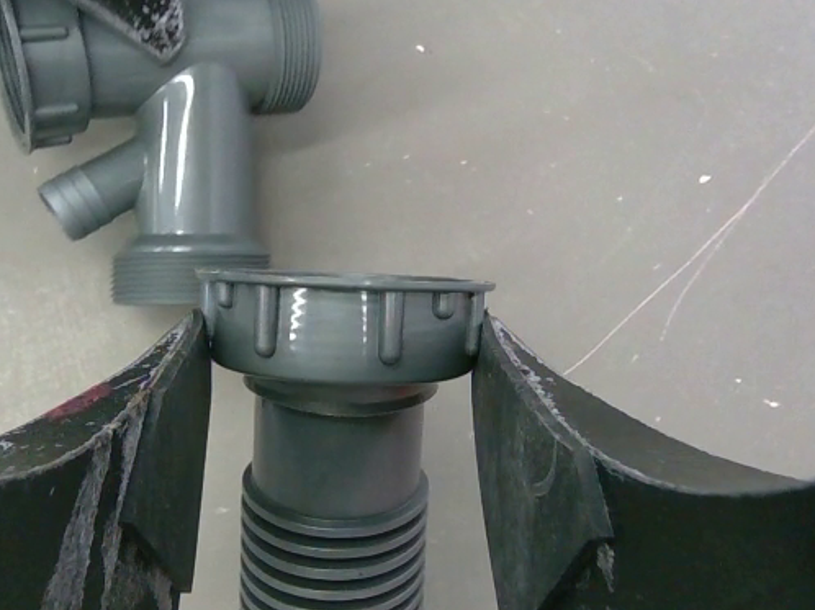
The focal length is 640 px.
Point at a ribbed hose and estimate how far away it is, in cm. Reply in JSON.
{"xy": [318, 574], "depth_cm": 12.9}
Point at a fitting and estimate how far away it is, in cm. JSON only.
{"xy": [69, 71], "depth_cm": 19.6}
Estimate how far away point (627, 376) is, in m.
0.289
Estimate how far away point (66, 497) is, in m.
0.061
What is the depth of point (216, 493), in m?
0.245
